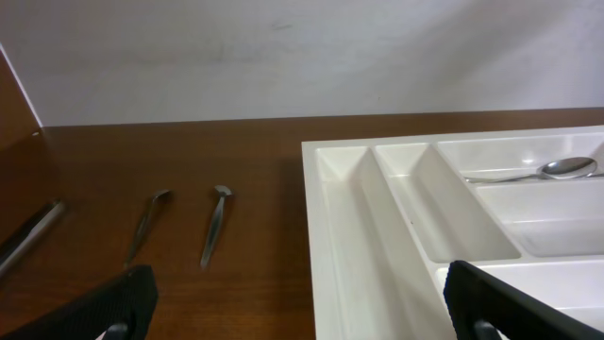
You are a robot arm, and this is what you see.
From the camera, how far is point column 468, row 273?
84 mm

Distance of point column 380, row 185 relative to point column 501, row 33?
410 mm

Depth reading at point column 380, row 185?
373 mm

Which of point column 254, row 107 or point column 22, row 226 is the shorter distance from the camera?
Point column 22, row 226

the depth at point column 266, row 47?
557 mm

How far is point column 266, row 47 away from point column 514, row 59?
462 mm

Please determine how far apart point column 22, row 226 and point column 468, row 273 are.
470 mm

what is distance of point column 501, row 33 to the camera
545 mm

